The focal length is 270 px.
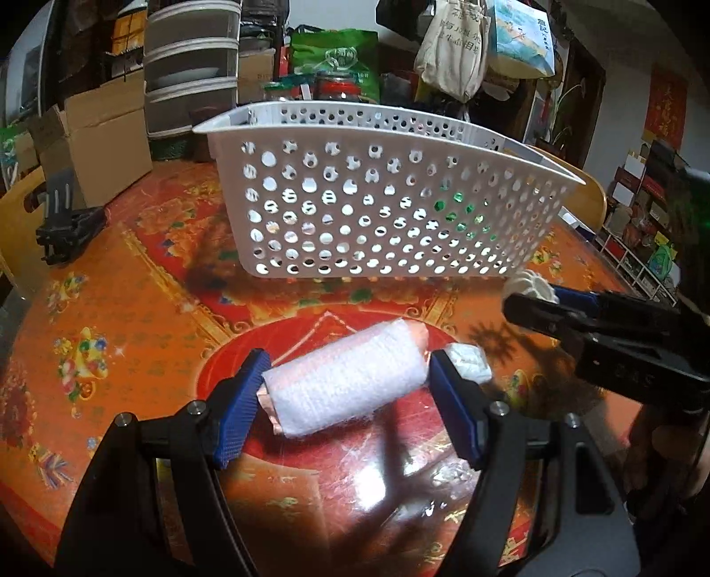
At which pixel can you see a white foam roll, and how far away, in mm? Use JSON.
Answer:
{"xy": [351, 386], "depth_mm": 100}

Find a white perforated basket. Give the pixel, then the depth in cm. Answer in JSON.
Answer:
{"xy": [355, 128], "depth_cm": 12.4}

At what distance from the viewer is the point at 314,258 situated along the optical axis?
18.9 centimetres

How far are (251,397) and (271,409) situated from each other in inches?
0.40

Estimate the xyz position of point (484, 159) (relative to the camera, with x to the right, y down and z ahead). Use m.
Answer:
(0.083, -0.073, 0.139)

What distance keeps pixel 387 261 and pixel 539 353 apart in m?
0.149

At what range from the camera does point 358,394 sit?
0.328 feet

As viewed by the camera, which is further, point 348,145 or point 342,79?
point 342,79

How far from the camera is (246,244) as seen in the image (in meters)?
0.177

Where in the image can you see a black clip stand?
(67,231)

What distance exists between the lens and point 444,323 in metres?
0.198

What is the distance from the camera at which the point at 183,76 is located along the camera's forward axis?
1.272 feet

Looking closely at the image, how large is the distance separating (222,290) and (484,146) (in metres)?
0.347

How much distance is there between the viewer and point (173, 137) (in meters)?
0.449

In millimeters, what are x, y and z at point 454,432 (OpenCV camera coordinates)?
(36, 51, 76)

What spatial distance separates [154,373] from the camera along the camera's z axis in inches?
5.46

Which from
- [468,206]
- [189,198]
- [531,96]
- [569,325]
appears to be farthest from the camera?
[531,96]

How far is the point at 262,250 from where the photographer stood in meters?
0.182

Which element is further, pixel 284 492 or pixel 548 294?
pixel 548 294

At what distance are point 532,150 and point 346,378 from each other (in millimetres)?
287
